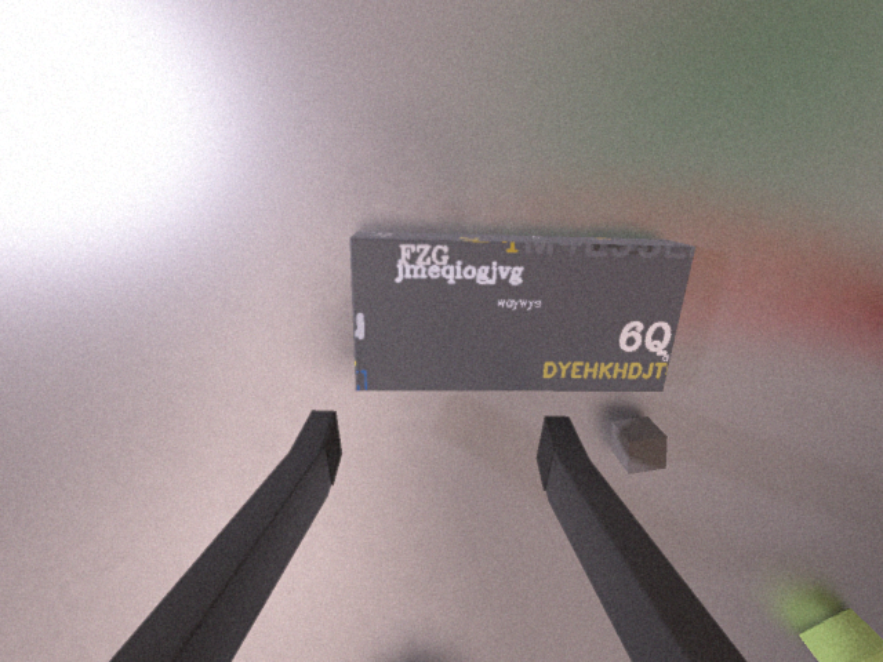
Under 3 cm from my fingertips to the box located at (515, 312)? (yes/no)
No

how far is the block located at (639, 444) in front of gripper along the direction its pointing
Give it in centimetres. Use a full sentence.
The approach depth from the fingertips to the block located at (639, 444) is about 2.7 cm.

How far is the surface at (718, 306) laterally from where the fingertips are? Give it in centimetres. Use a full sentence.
The lateral offset of the surface at (718, 306) from the gripper fingertips is 12.7 cm right.

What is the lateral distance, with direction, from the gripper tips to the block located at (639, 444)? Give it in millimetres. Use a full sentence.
I need to move sideways to line up with the block located at (639, 444), and the move is 92 mm right.

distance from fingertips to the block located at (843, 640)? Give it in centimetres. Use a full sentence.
The distance separating the block located at (843, 640) from the fingertips is 30.6 cm.

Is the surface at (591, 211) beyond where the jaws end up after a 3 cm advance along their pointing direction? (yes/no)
Yes

